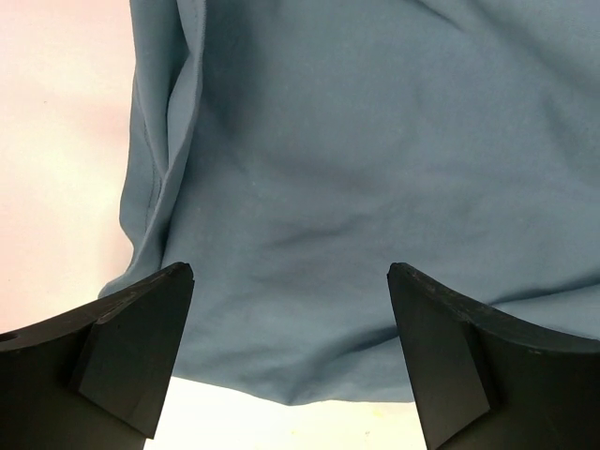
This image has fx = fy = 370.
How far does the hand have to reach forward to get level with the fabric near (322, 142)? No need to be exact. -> 8 centimetres
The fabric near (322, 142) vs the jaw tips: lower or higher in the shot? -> higher
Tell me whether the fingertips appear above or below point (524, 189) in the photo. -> below
